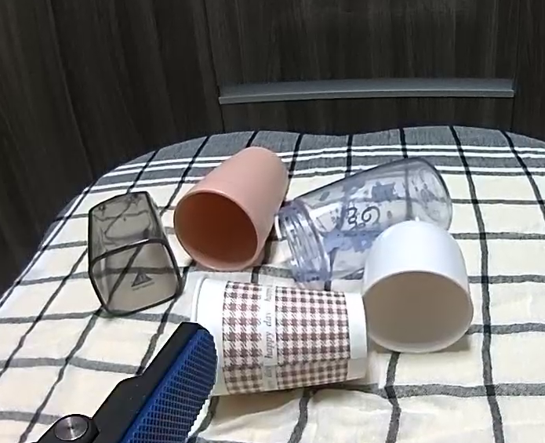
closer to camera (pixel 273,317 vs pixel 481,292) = Pixel 273,317.
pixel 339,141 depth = 22.0 inches.
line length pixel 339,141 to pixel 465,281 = 12.8 inches.
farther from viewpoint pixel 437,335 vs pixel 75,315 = Pixel 75,315.
